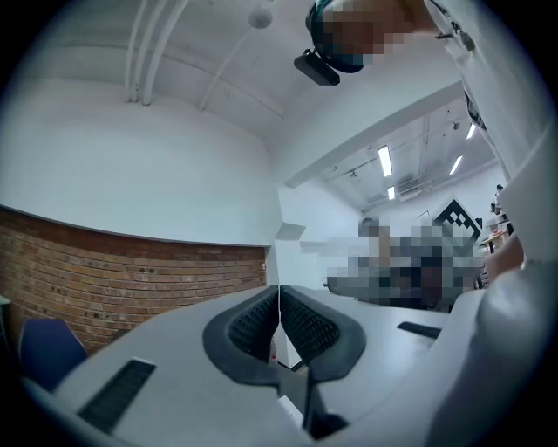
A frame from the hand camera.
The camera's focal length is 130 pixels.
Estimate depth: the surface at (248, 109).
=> 1.61 m
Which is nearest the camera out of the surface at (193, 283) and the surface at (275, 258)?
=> the surface at (193, 283)
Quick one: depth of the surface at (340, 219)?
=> 3.24 m
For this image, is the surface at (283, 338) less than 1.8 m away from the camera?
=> yes
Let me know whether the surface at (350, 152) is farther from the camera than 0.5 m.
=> yes
